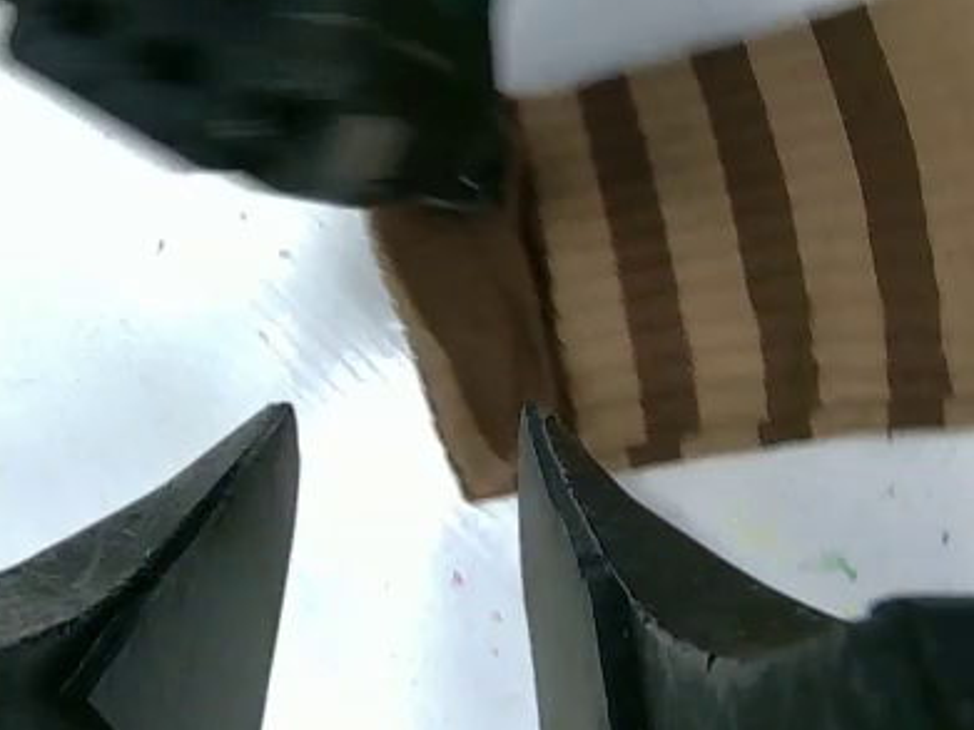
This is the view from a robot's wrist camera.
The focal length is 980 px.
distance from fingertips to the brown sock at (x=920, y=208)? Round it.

0.11 m

